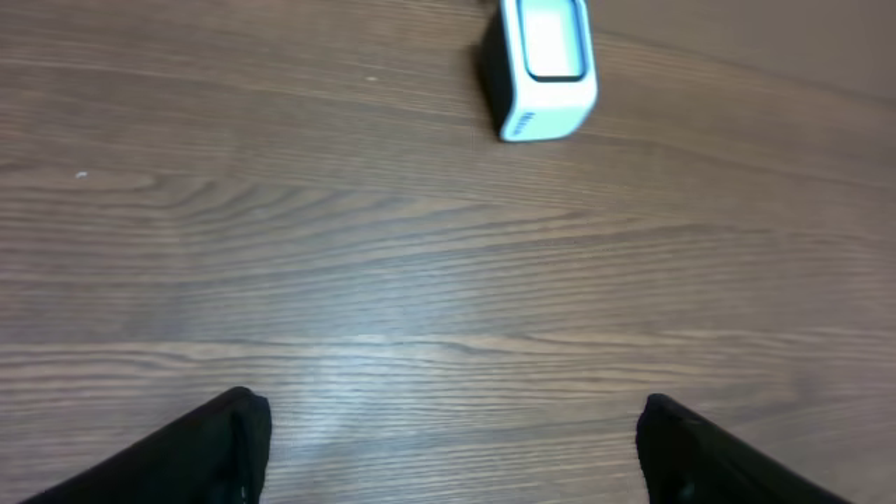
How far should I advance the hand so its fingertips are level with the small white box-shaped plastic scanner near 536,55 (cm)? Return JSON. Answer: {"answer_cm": 36.9}
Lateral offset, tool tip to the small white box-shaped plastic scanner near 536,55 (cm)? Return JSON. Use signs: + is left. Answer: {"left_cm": -7.8}
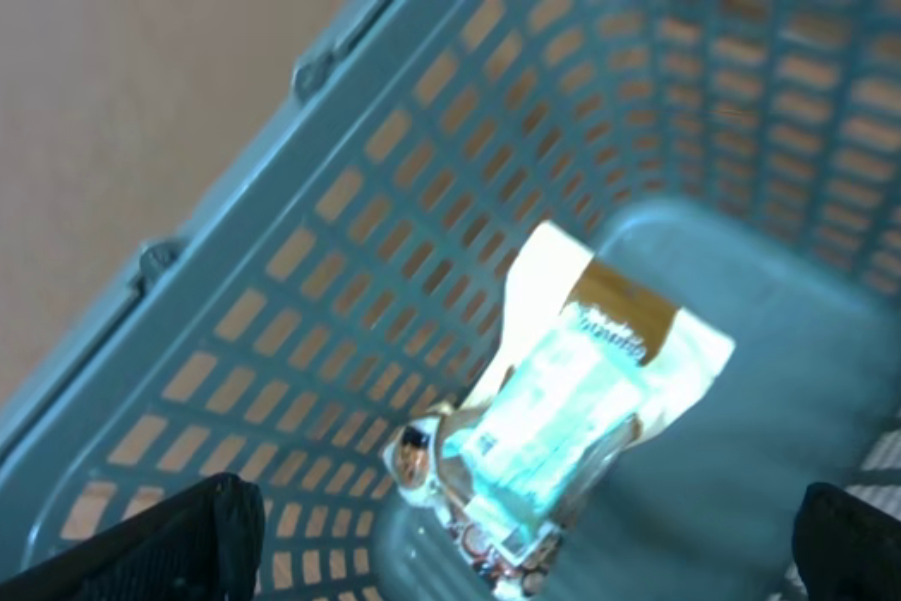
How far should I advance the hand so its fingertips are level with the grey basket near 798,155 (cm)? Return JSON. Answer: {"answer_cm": 23.1}
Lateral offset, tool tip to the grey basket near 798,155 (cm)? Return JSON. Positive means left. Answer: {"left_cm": -14.7}
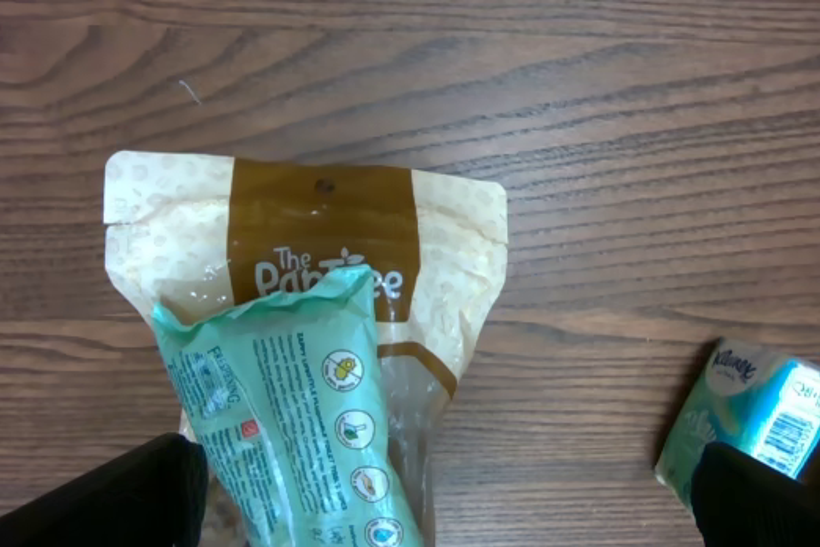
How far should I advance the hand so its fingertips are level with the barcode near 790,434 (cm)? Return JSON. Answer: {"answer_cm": 7.6}
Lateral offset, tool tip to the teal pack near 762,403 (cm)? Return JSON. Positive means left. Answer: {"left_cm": -12.2}
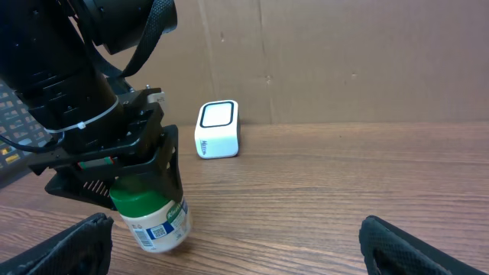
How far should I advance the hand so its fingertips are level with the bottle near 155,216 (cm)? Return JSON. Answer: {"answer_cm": 11.9}
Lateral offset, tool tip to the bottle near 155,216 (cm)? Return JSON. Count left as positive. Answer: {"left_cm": 8.7}
